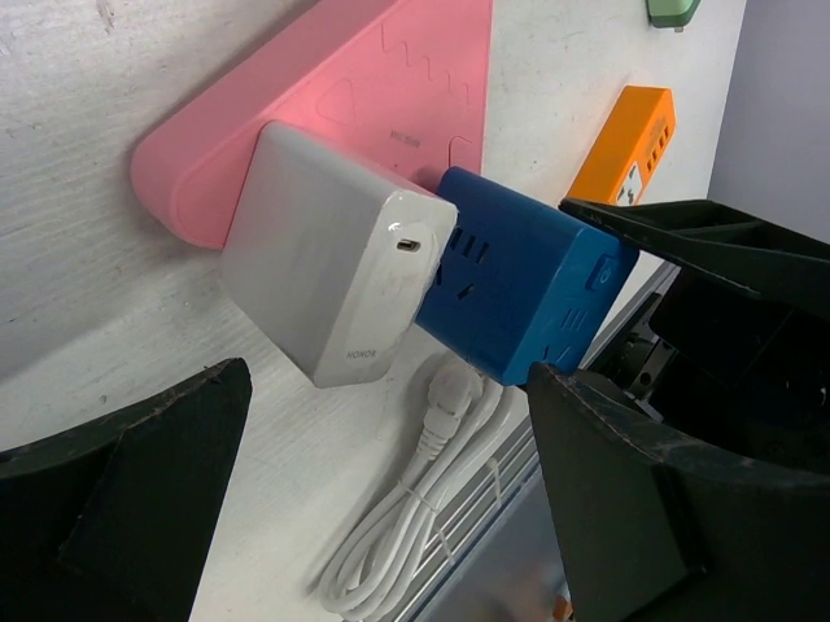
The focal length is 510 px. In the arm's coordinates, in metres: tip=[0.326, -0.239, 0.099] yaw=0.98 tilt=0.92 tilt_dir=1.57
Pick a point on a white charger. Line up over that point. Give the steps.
White charger: at (335, 245)
Where the gripper would land: (384, 371)
Offset right in the picture: about -0.013 m
Offset up in the picture: about 0.041 m
Picture right, in the arm's axes = (cos(yaw), sin(yaw)) = (cos(0.98), sin(0.98)) = (0.557, 0.830)
Picture up, in the arm's axes = (-sin(yaw), cos(yaw)) = (-0.830, 0.557)
Move = offset right * picture right + offset up * picture up = -0.013 * (0.557, 0.830) + 0.041 * (-0.830, 0.557) = (-0.041, 0.012) m
Target = tip + move = (0.326, -0.239) + (-0.041, 0.012) = (0.285, -0.227) m
Distance to move = sqrt((-0.041)^2 + 0.012^2) = 0.043 m
Lined up to begin with (within 0.02 m)? 0.043 >= 0.02, so no
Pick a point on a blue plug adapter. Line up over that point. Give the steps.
Blue plug adapter: at (525, 288)
Where the gripper would land: (384, 371)
Offset right in the picture: about 0.046 m
Offset up in the picture: about 0.018 m
Picture right, in the arm's axes = (cos(yaw), sin(yaw)) = (cos(0.98), sin(0.98)) = (0.557, 0.830)
Picture up, in the arm's axes = (-sin(yaw), cos(yaw)) = (-0.830, 0.557)
Move = offset right * picture right + offset up * picture up = 0.046 * (0.557, 0.830) + 0.018 * (-0.830, 0.557) = (0.011, 0.048) m
Target = tip + move = (0.326, -0.239) + (0.011, 0.048) = (0.337, -0.191) m
Distance to move = sqrt(0.011^2 + 0.048^2) = 0.049 m
Lined up to begin with (within 0.02 m)? 0.049 >= 0.02, so no
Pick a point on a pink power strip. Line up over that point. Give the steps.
Pink power strip: at (379, 77)
Where the gripper would land: (384, 371)
Offset right in the picture: about 0.033 m
Offset up in the picture: about 0.080 m
Picture right, in the arm's axes = (cos(yaw), sin(yaw)) = (cos(0.98), sin(0.98)) = (0.557, 0.830)
Picture up, in the arm's axes = (-sin(yaw), cos(yaw)) = (-0.830, 0.557)
Move = offset right * picture right + offset up * picture up = 0.033 * (0.557, 0.830) + 0.080 * (-0.830, 0.557) = (-0.048, 0.072) m
Target = tip + move = (0.326, -0.239) + (-0.048, 0.072) = (0.278, -0.167) m
Distance to move = sqrt((-0.048)^2 + 0.072^2) = 0.087 m
Lined up to begin with (within 0.02 m)? 0.087 >= 0.02, so no
